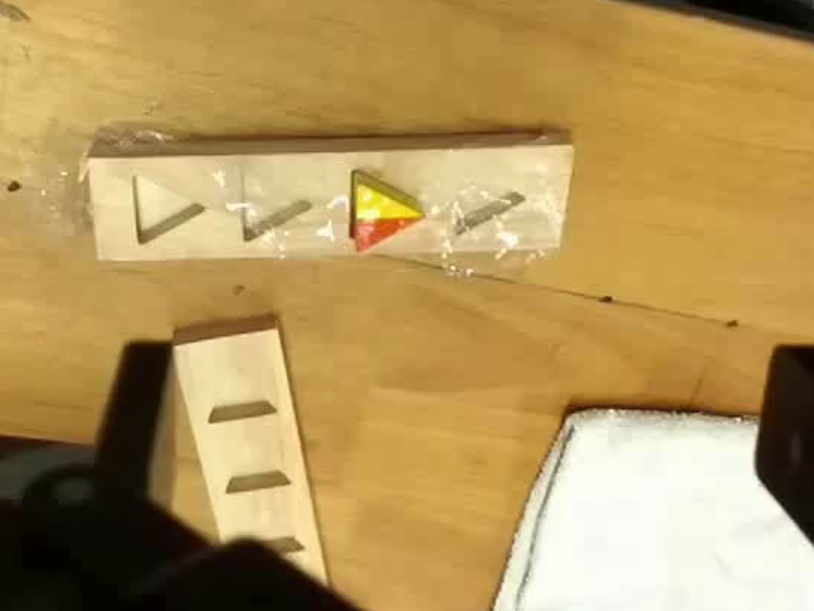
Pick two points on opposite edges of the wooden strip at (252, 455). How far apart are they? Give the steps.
Physical size: about 5.3 cm
Edge pixels: (200, 466), (301, 445)
Size in the image = sqrt((301 - 200)^2 + (466 - 445)^2) = 103 px
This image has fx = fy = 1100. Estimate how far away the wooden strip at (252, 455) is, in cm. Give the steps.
Depth = focal length * physical size / size in the image = 1100 * 5.3 / 103 = 56.6 cm
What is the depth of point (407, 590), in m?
0.636
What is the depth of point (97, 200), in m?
0.489
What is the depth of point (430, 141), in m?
0.485
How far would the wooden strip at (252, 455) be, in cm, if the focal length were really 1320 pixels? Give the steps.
Depth = focal length * physical size / size in the image = 1320 * 5.3 / 103 = 67.9 cm
